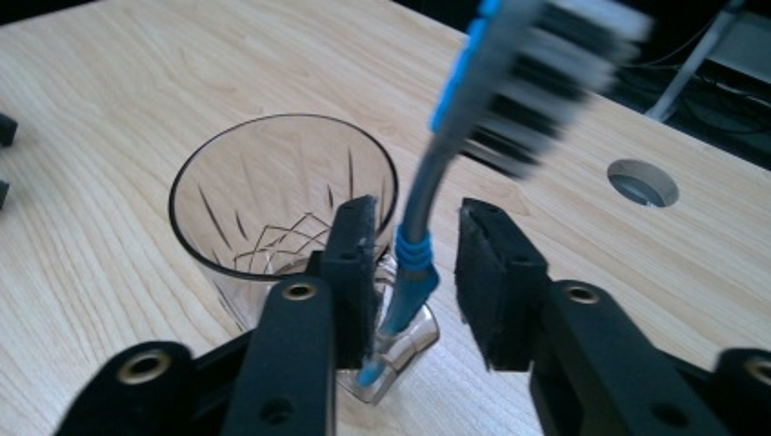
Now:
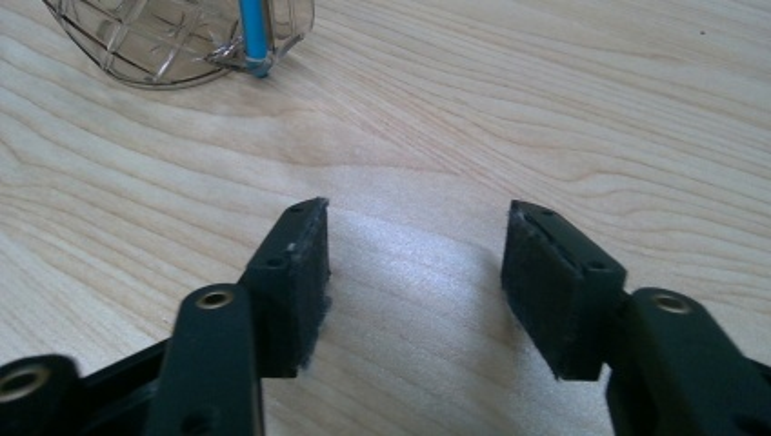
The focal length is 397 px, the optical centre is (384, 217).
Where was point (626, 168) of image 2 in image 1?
out of view
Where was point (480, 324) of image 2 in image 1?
out of view
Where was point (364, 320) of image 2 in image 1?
out of view
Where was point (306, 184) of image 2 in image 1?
out of view
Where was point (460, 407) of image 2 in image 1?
out of view
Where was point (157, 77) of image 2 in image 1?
hidden
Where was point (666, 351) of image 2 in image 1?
on the gripper
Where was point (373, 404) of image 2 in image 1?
out of view
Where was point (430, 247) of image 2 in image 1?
out of view
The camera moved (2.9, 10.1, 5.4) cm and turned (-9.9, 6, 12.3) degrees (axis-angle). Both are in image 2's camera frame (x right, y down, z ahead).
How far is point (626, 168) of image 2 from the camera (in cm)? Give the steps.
Match in image 1: out of view, so can't triangulate
Depth ≈ 12.8 cm
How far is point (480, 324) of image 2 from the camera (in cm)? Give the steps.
Match in image 1: out of view, so can't triangulate
Depth ≈ 10.2 cm
